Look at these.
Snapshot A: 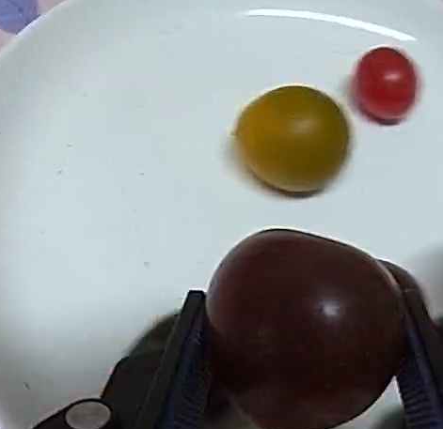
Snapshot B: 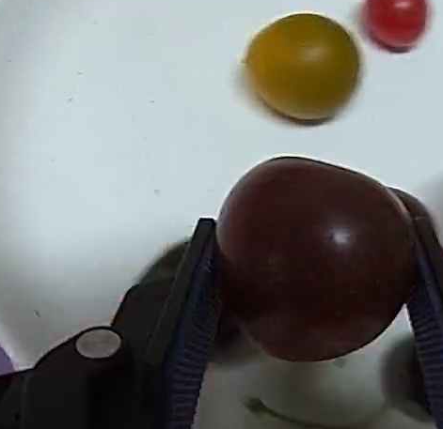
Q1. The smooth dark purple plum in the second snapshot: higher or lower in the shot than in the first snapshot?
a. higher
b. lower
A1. a

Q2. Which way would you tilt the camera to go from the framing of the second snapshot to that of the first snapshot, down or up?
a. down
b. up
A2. b

